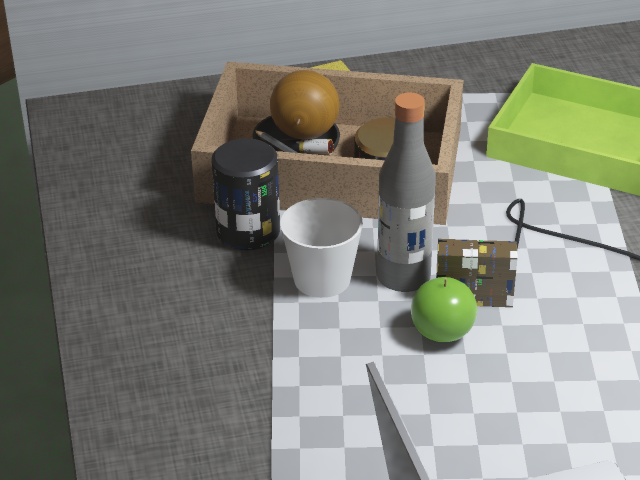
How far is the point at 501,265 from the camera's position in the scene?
154.8 centimetres

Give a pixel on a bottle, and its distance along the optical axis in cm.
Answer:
(406,202), 153.0 cm

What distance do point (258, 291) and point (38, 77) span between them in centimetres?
66.6

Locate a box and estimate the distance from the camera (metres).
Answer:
(481,268), 1.552 metres

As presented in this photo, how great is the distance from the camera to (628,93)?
72.96 inches

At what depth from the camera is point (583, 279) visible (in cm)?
162.0

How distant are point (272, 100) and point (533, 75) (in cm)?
37.4

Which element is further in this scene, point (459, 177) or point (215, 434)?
point (459, 177)

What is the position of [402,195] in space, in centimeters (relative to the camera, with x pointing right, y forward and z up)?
(8.6, 152.5, 4.7)

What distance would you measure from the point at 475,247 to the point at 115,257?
1.358 ft

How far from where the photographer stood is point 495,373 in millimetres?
1504

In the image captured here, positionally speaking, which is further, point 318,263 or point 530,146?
point 530,146

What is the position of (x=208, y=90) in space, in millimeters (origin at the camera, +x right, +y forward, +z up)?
(-148, 1937, 199)

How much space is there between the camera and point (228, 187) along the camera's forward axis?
1.612 m

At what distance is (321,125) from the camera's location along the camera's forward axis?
173.0 centimetres

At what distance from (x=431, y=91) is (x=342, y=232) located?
284mm

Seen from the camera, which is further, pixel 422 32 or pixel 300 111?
pixel 422 32

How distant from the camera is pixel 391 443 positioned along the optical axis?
1219 mm

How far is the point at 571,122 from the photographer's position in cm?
186.0
